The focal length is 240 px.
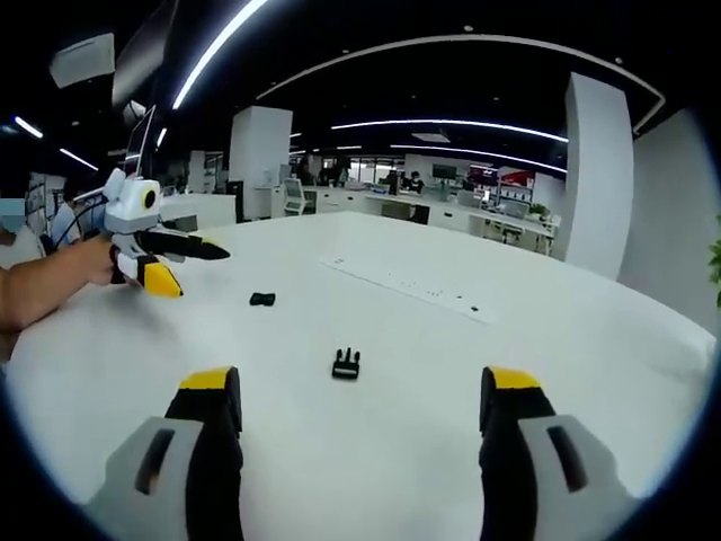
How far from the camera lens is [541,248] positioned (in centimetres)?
297.7

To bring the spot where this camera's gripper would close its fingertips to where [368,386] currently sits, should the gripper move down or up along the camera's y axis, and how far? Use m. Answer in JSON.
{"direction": "down", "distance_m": 0.030}

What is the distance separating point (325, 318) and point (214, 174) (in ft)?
20.536

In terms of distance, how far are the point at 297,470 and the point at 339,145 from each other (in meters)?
5.602

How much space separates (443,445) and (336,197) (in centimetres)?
308.9

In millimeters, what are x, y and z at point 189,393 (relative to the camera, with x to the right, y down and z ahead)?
(-69, 50, 69)

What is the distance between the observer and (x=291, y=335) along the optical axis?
0.693 ft

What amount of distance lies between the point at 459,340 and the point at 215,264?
0.384 meters

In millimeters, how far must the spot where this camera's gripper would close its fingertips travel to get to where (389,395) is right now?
44

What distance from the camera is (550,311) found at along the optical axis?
0.273 m

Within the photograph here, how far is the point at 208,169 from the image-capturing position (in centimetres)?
465.9

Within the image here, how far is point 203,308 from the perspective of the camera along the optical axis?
232 mm

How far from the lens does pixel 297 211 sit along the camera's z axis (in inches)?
134.84

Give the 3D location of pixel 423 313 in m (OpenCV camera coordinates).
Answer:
(0.073, 0.050, 0.265)

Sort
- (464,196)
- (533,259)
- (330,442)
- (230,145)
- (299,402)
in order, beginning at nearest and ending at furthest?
(330,442) → (299,402) → (533,259) → (464,196) → (230,145)

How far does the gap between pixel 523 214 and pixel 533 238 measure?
44.4 centimetres

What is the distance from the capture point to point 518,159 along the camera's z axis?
13.106ft

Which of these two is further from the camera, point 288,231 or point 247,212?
point 247,212

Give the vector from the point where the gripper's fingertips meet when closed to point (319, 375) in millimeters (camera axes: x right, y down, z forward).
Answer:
(-42, 25, 40)

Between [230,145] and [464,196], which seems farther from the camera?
[230,145]

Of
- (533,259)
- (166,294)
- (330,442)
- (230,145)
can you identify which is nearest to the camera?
(330,442)

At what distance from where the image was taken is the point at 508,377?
8.4cm

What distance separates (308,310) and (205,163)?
6309 millimetres

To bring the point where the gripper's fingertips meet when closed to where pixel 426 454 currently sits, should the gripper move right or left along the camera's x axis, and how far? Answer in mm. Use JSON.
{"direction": "right", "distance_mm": 28}

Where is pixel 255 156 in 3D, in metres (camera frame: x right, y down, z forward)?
(-2.135, -2.328, 4.126)

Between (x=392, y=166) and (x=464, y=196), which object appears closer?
(x=464, y=196)

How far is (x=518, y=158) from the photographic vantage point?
398.1cm
